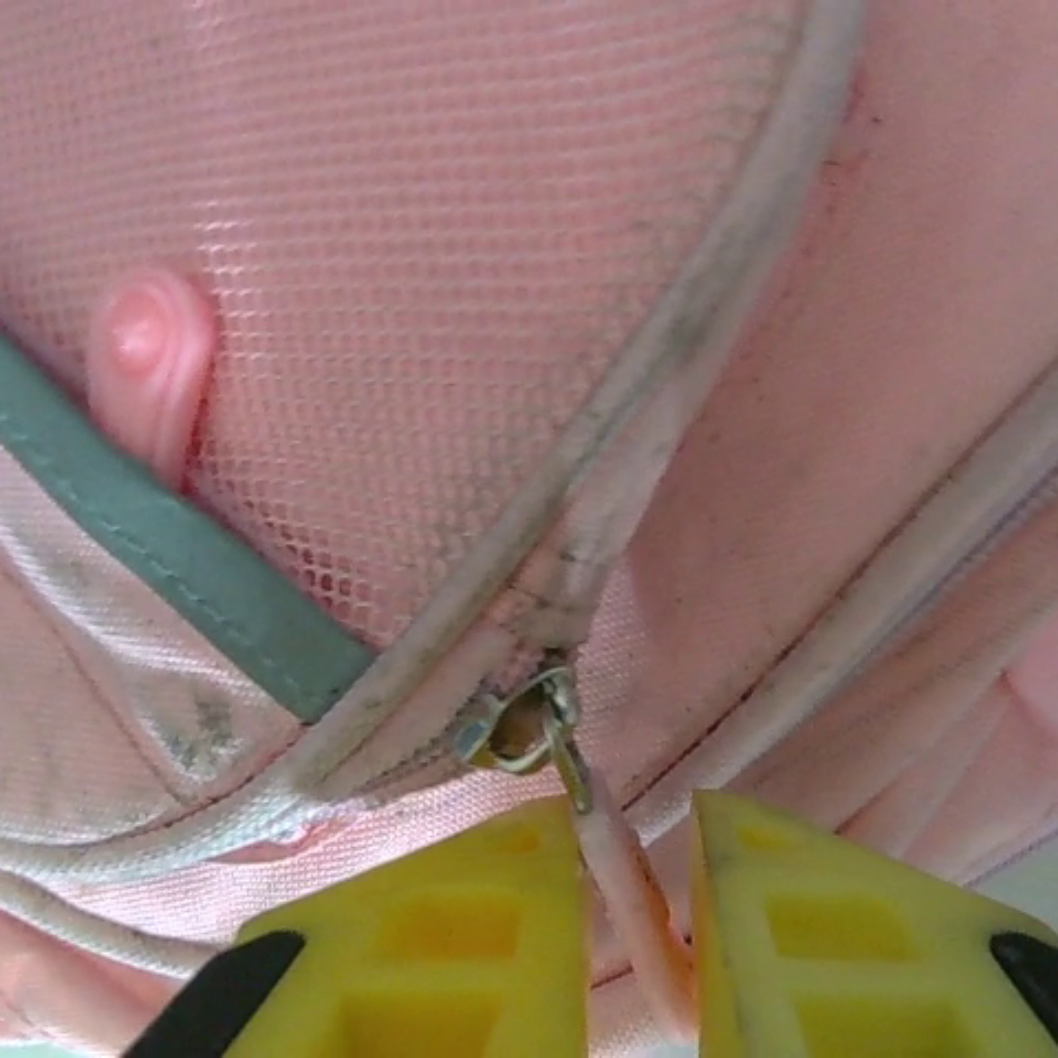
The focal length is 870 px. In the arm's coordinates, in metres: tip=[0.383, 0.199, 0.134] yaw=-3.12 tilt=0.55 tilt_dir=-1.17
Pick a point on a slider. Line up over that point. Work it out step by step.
Slider: at (523, 724)
Where the gripper would land: (647, 839)
Offset right in the picture ≈ -0.010 m
Offset up in the picture ≈ 0.014 m
Picture right, in the arm's axes = (cos(yaw), sin(yaw)) = (cos(-3.12), sin(-3.12)) = (-1.000, -0.022)
Picture up, in the arm's axes = (-sin(yaw), cos(yaw)) = (0.022, -1.000)
Move = offset right × picture right + offset up × picture up = -0.010 × (-1.000, -0.022) + 0.014 × (0.022, -1.000) = (0.010, -0.014) m
Goal = tip + move = (0.383, 0.199) + (0.010, -0.014) = (0.393, 0.185) m
Distance to move = √(0.010² + (-0.014)²) = 0.017 m
Lined up before moving (within 0.02 m)? 0.017 < 0.02, so yes
